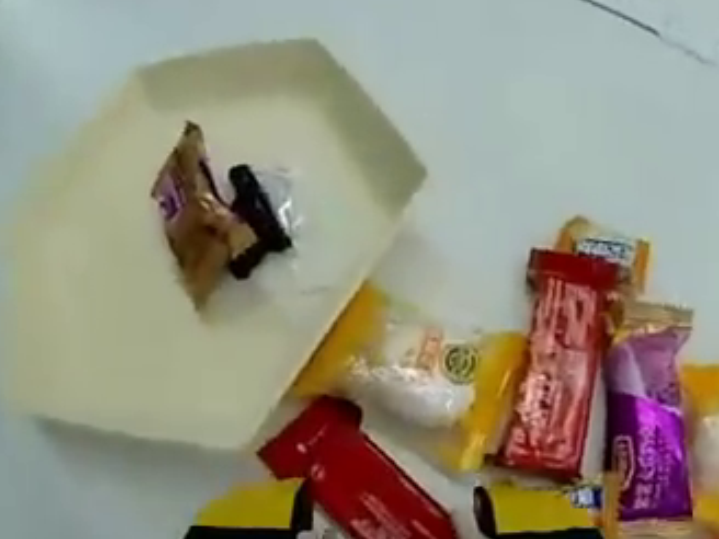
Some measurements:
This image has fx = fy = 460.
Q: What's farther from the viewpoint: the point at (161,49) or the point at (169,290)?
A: It's the point at (161,49).
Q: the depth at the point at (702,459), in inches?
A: It's about 4.5 inches away.
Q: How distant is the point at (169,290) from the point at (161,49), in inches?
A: Roughly 8.6 inches.
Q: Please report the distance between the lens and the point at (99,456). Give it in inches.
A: Somewhere near 6.3 inches.
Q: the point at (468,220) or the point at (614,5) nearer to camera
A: The point at (468,220) is nearer.
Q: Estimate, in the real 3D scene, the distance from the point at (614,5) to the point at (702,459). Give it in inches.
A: I'd say 12.2 inches.
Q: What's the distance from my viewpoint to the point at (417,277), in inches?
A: Its depth is about 7.1 inches.
